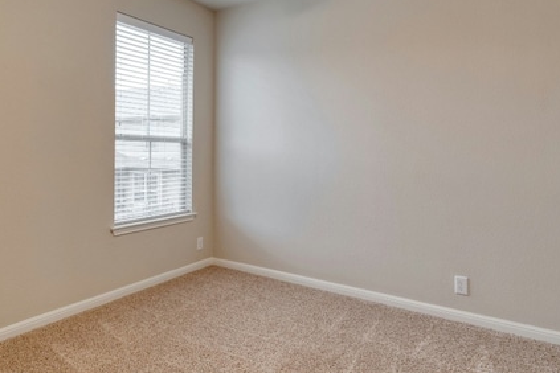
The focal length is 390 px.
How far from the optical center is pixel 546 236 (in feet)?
8.13

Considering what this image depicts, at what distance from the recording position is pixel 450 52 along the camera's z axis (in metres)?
2.67

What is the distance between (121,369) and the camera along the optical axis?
2061mm

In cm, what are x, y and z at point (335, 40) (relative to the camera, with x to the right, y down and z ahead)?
(45, -120, 310)

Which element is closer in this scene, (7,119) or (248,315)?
(7,119)

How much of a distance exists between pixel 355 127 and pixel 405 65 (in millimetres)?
584

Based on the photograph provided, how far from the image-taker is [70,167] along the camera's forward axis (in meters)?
2.62

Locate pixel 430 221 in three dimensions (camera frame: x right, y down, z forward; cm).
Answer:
(107, 24, 283)

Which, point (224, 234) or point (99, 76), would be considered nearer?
point (99, 76)

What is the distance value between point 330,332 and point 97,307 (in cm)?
169

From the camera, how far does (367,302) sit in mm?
3080

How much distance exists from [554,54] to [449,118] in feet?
2.21

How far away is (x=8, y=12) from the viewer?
219 cm

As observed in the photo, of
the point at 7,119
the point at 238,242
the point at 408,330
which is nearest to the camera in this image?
the point at 7,119

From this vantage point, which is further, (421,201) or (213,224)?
(213,224)

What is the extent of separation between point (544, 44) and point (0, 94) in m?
3.32

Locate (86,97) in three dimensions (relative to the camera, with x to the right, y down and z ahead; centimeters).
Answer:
(-140, -65, 267)

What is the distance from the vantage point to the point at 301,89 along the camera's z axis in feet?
10.8

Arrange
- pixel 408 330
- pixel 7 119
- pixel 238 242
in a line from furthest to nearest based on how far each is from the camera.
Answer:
pixel 238 242
pixel 408 330
pixel 7 119

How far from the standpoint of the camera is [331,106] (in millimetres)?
3163

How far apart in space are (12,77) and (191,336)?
1950mm

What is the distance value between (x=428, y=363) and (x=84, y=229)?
2378mm

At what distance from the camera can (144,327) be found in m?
2.55
